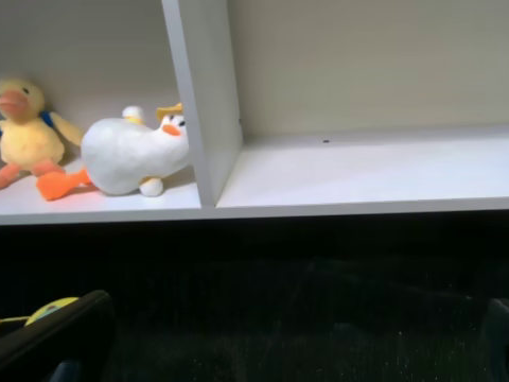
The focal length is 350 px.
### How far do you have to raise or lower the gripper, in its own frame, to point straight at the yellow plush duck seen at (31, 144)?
2.7 inches down

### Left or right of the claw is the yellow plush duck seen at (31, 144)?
Left

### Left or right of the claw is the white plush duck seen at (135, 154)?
Left

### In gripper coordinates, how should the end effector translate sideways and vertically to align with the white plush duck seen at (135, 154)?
5.6 inches left, 1.9 inches down

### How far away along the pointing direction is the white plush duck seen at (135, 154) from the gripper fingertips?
About 9.2 inches

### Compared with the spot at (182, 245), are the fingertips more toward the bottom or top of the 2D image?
Bottom

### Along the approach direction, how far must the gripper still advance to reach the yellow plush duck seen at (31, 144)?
About 12.2 inches

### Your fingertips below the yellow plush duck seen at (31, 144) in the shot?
Yes

